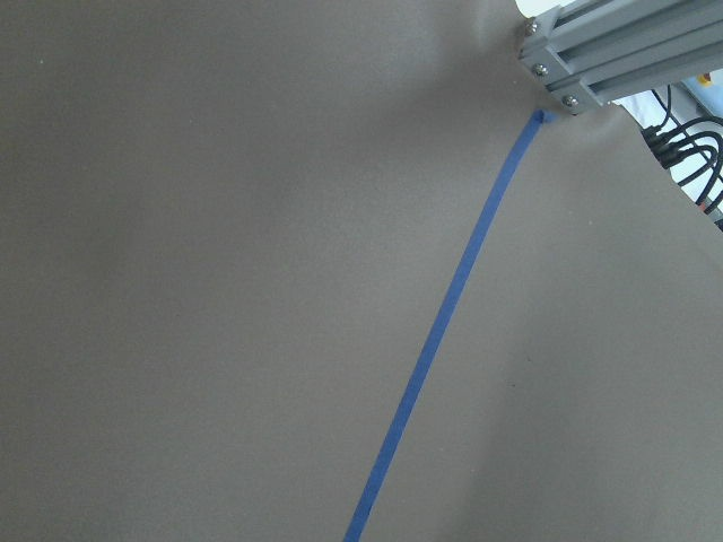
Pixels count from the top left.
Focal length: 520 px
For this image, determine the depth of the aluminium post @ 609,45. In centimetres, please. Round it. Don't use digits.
Thirty centimetres
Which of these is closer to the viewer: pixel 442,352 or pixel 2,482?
Pixel 2,482
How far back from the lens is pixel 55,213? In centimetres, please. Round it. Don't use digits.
Twenty-two centimetres
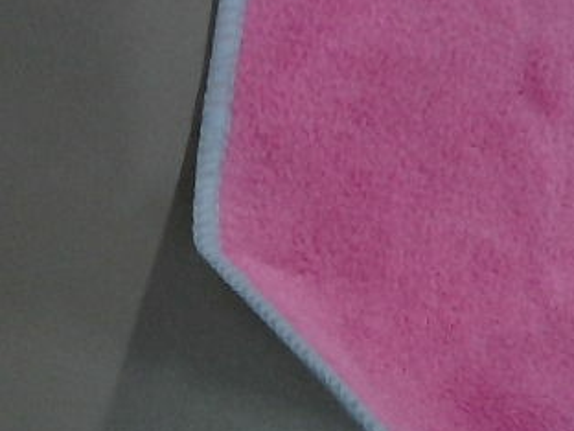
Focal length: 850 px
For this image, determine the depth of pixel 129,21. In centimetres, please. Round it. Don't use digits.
Twenty centimetres
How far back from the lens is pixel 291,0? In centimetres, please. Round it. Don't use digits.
Twenty-one centimetres
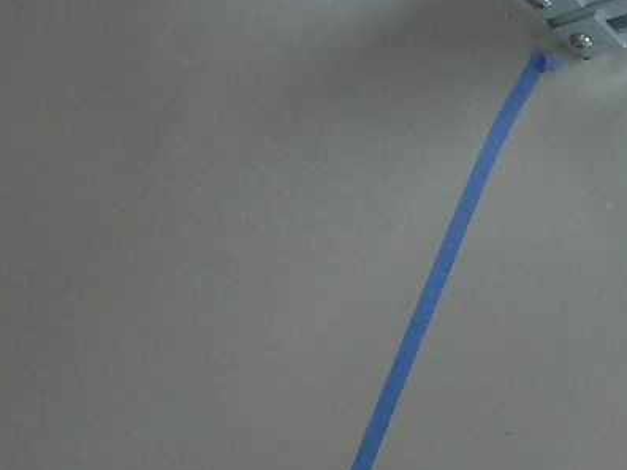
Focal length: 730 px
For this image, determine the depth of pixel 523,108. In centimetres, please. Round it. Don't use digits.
Thirty-seven centimetres
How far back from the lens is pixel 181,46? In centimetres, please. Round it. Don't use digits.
Twenty-seven centimetres
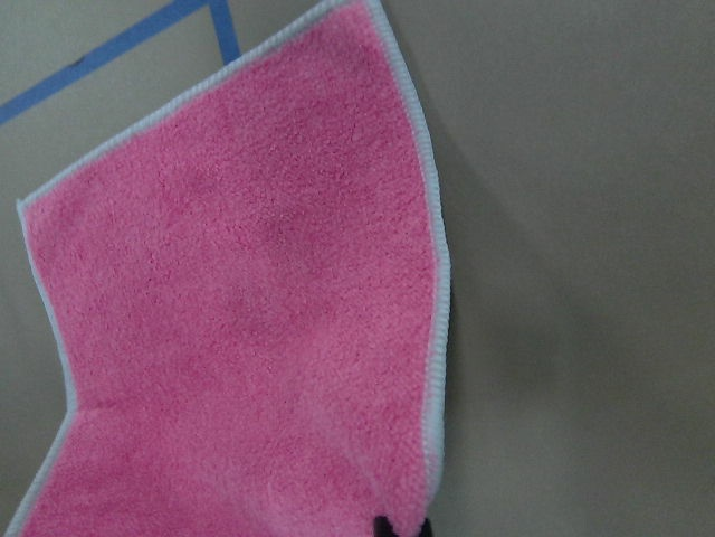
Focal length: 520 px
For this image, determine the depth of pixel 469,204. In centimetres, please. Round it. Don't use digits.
Twenty-one centimetres
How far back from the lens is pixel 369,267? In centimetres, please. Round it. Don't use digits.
Twenty-two centimetres
